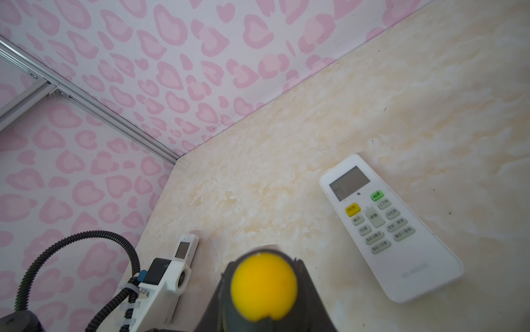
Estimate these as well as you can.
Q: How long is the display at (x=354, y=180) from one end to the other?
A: 37 mm.
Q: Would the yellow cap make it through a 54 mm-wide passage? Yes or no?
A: yes
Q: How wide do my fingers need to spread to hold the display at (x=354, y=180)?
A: Something like 22 mm.
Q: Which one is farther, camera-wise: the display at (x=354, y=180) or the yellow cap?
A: The display lies farther out.
